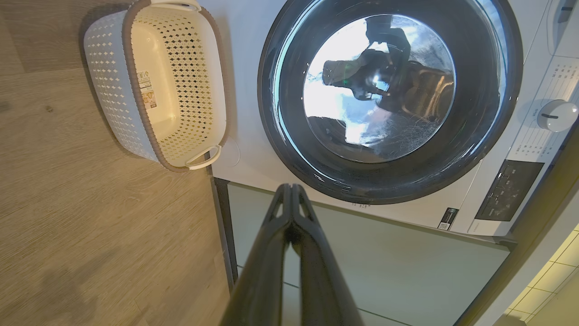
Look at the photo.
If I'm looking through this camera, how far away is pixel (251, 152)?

657 mm

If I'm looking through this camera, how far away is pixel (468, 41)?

384 mm

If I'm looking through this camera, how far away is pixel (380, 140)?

520 mm

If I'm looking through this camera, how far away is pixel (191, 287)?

793 mm

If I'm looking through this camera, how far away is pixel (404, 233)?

601 mm

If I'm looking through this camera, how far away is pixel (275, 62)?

490 mm

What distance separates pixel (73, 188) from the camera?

400 mm

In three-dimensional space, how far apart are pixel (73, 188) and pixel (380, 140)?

632 mm

